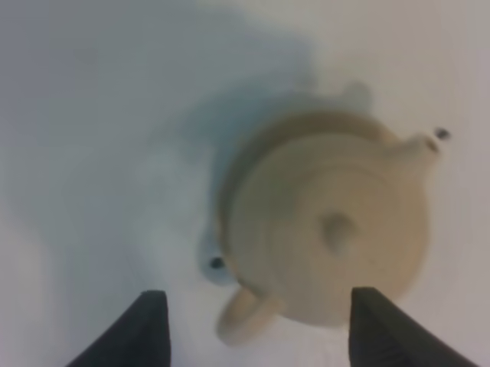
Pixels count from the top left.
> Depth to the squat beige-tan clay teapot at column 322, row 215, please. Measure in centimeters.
The camera is 19.7 centimeters from the squat beige-tan clay teapot at column 322, row 215.
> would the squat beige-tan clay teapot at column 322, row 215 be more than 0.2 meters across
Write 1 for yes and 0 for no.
0
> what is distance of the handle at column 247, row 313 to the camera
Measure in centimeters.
21.5 centimeters or so.
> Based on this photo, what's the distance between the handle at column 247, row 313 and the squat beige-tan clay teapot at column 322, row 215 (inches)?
2.3 inches
